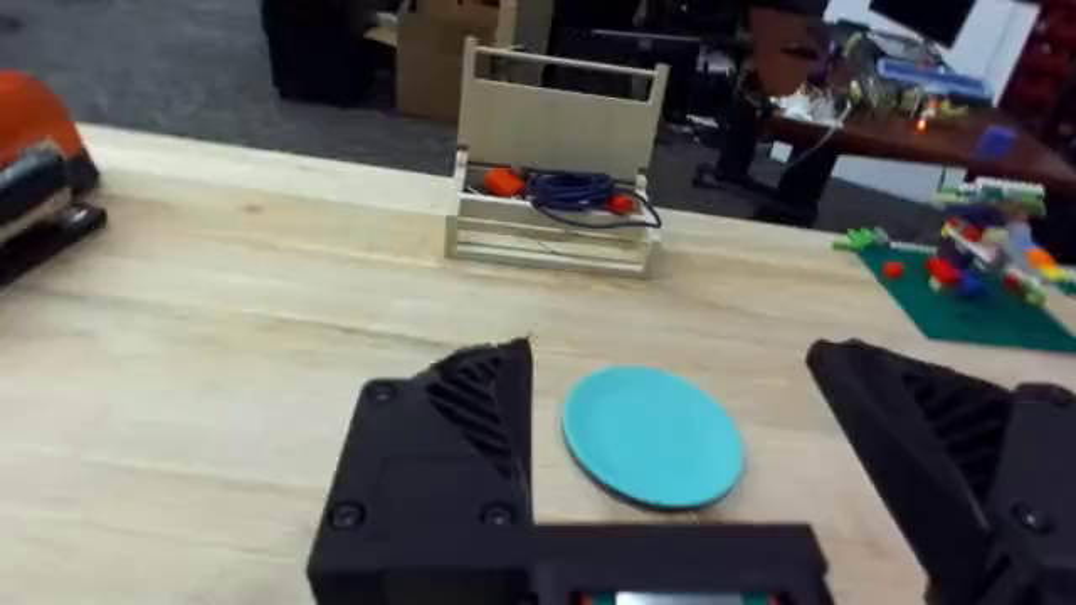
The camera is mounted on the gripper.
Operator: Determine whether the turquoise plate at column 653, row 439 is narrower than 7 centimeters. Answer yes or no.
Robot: No.
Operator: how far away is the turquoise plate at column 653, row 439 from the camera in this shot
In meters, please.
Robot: 0.388 meters.
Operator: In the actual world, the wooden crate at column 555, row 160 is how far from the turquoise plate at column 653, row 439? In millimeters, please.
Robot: 309 millimeters.
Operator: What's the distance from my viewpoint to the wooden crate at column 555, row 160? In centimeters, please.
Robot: 59.2 centimeters.
